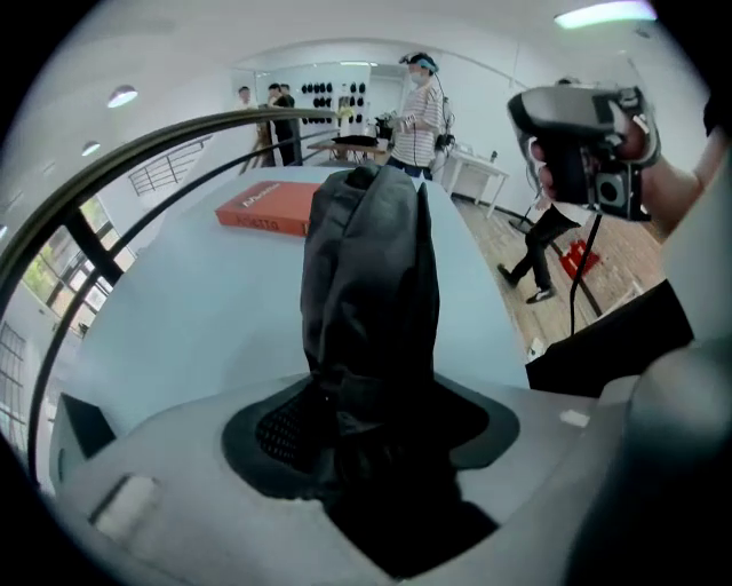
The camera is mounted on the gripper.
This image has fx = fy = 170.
<question>Next, the distance between the surface at (469, 153) and the surface at (430, 208). Measure in cm. Use a full sentence.</question>
<answer>The straight-line distance between the surface at (469, 153) and the surface at (430, 208) is 277.3 cm.</answer>
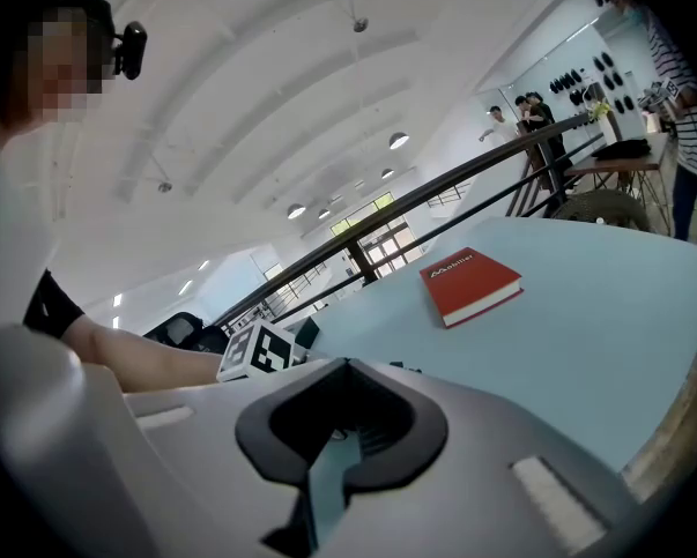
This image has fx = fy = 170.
<question>Next, the distance between the surface at (323, 319) and the surface at (294, 116). Measure in cm. Use a full sentence.</question>
<answer>The straight-line distance between the surface at (323, 319) and the surface at (294, 116) is 414.1 cm.</answer>
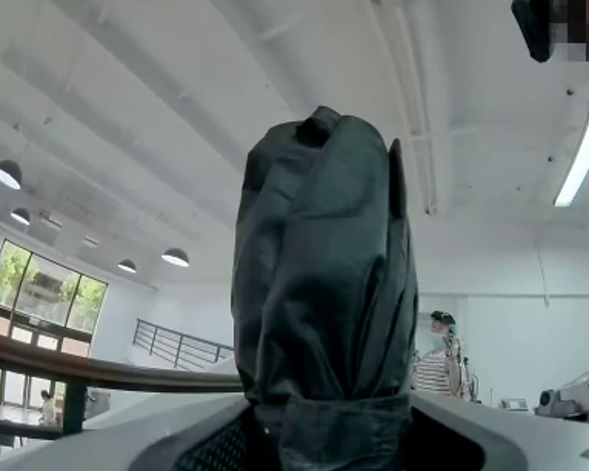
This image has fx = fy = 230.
<question>Next, the distance between the surface at (495, 376) and the surface at (143, 230). Measure in cm. Use a full sentence.</question>
<answer>The straight-line distance between the surface at (495, 376) and the surface at (143, 230) is 783.1 cm.</answer>
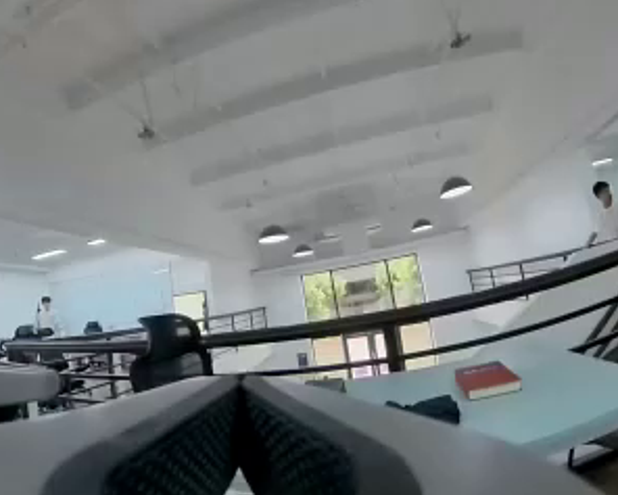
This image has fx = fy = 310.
<question>Next, the distance between the surface at (320, 107) and the surface at (78, 124). Measure in cm. Use a full sentence.</question>
<answer>The straight-line distance between the surface at (320, 107) and the surface at (78, 124) is 336.7 cm.</answer>
